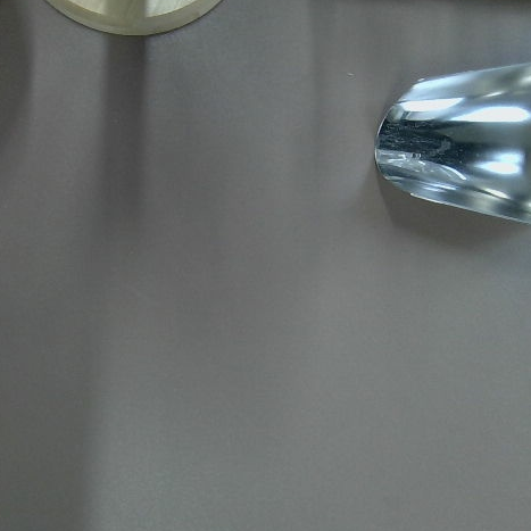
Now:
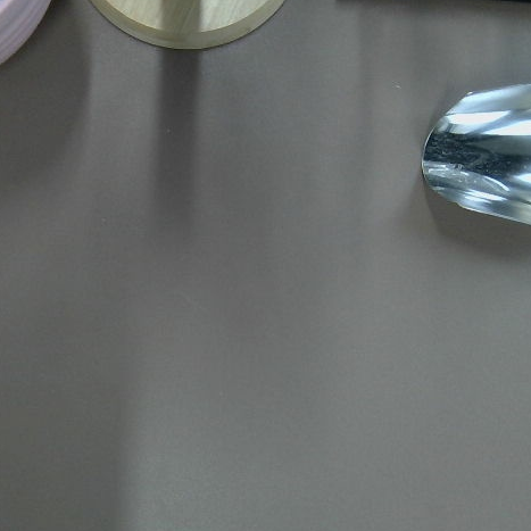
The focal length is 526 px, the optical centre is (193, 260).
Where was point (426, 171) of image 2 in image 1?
[381, 160]
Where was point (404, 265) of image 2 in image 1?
[359, 256]
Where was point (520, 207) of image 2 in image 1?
[474, 196]
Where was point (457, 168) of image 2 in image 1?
[415, 158]
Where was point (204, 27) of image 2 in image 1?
[150, 12]
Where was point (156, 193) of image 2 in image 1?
[103, 186]
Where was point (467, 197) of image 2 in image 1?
[423, 186]
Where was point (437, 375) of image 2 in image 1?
[393, 367]
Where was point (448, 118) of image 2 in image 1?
[401, 106]
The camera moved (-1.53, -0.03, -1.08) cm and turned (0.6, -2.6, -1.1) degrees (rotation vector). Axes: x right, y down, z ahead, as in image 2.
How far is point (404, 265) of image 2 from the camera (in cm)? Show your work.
Same point in image 1: (359, 256)
Lens distortion: small
Corrected for the turn = (359, 256) rotated by (-0.6, 2.6, 1.1) degrees = (386, 265)
Shift in x = 386 - 404 = -18 px
Pixels from centre = 386 - 193 = 193 px
Depth = (focal length × move right - pixels from centre × move ahead) / shift = (526 × (-1.53) - 193 × (-1.08)) / (-18) = (-804.78 - (-208.44)) / (-18) = -596.34 / (-18) = 33.1 cm
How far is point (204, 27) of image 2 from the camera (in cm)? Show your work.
Same point in image 1: (150, 12)
Lens distortion: small
Corrected for the turn = (150, 12) rotated by (-0.6, 2.6, 1.1) degrees = (179, 19)
Shift in x = 179 - 204 = -25 px
Pixels from centre = 179 - 193 = -14 px
Depth = (focal length × move right - pixels from centre × move ahead) / shift = (526 × (-1.53) - (-14) × (-1.08)) / (-25) = (-804.78 - 15.12) / (-25) = -819.9 / (-25) = 32.8 cm
